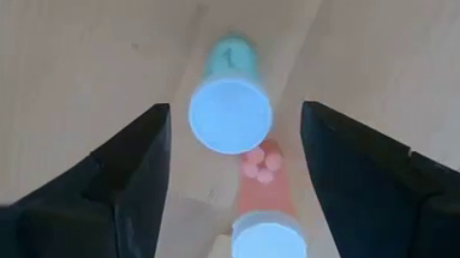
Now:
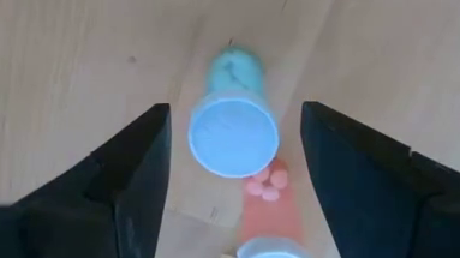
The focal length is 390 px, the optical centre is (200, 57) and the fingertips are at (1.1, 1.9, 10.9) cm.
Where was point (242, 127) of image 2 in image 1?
[237, 107]
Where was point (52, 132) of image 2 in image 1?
[59, 117]
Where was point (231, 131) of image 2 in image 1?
[227, 110]
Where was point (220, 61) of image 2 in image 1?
[219, 48]
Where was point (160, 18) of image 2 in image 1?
[162, 8]
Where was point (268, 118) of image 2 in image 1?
[263, 98]
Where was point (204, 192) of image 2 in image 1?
[203, 175]
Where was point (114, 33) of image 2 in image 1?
[119, 22]
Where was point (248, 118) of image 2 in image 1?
[244, 99]
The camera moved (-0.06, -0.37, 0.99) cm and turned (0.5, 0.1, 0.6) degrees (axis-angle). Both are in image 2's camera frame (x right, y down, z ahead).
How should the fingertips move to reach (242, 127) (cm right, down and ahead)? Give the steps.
Same point in image 1: (237, 107)
Lens distortion: small
Without the rotation = (237, 107) rotated by (-0.5, -0.1, -0.6) degrees = (237, 110)
Disparity in y = 110 - 127 = -17 px
Pixels from centre = 110 - 57 = 53 px
Depth = (focal length * move down - pixels from centre * move ahead) / disparity = (390 * (-0.37) - 53 * 0.99) / (-17) = (-144.3 - 52.47) / (-17) = -196.77 / (-17) = 11.6 cm
Right of the camera = (x - centre x) * depth / focal length = (242 - 200) * 11.6 / 390 = 1.2 cm
Down from the camera = (y - centre y) * depth / focal length = (127 - 57) * 11.6 / 390 = 2.1 cm
From the fingertips = (right, down, depth) - fingertips = (1.2, 2.1, 11.6) - (1.1, 1.9, 10.9) = (0.1, 0.2, 0.7) cm
Between the fingers? yes
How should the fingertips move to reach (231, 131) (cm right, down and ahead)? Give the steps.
Same point in image 1: (227, 110)
Lens distortion: small
Without the rotation = (227, 110) rotated by (-0.5, -0.1, -0.6) degrees = (227, 113)
Disparity in y = 113 - 131 = -18 px
Pixels from centre = 113 - 57 = 56 px
Depth = (focal length * move down - pixels from centre * move ahead) / disparity = (390 * (-0.37) - 56 * 0.99) / (-18) = (-144.3 - 55.44) / (-18) = -199.74 / (-18) = 11.1 cm
Right of the camera = (x - centre x) * depth / focal length = (231 - 200) * 11.1 / 390 = 0.9 cm
Down from the camera = (y - centre y) * depth / focal length = (131 - 57) * 11.1 / 390 = 2.1 cm
From the fingertips = (right, down, depth) - fingertips = (0.9, 2.1, 11.1) - (1.1, 1.9, 10.9) = (-0.2, 0.2, 0.2) cm
Between the fingers? yes
